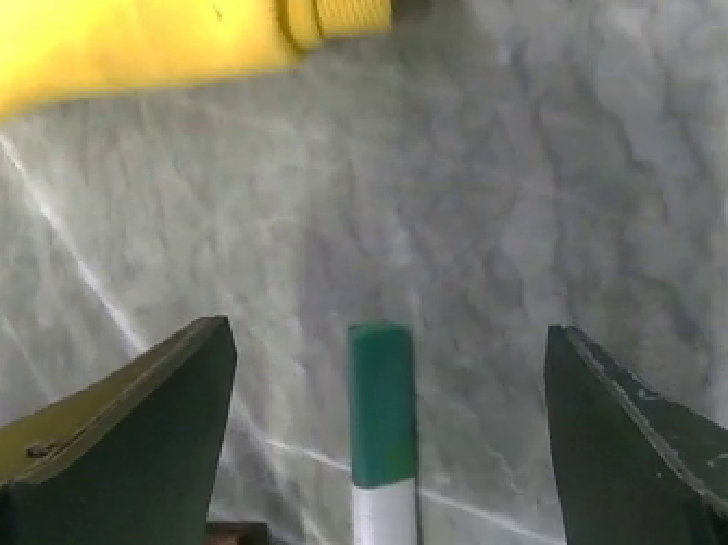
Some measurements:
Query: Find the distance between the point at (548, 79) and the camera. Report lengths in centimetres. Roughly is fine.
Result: 15
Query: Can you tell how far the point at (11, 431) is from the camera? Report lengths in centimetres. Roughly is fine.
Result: 10
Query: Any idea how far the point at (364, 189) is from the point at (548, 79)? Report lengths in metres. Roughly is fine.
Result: 0.04
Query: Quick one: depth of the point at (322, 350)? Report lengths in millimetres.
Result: 179
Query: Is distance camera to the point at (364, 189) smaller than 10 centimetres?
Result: No.
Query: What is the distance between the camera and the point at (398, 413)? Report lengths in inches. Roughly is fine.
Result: 7
